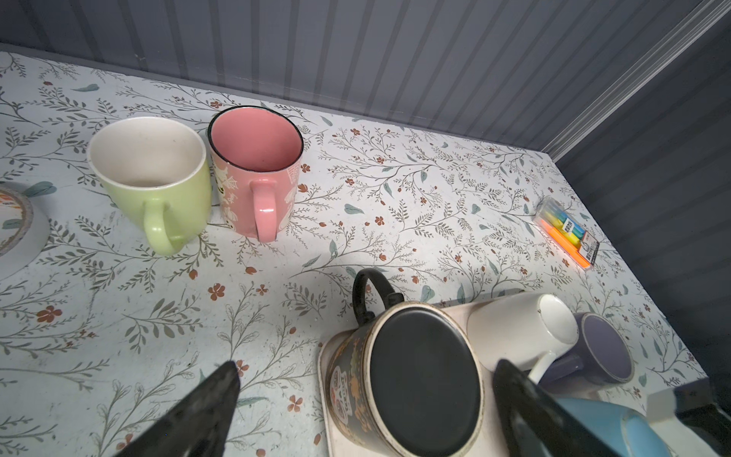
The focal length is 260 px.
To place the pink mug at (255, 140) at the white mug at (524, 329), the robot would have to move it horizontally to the right in the image.
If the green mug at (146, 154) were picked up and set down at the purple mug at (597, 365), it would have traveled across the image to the right.
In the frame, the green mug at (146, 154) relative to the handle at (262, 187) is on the left.
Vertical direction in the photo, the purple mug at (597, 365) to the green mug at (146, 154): up.
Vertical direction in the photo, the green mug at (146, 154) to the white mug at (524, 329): down.
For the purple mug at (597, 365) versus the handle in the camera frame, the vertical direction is down.
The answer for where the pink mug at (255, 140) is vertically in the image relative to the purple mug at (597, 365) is up.
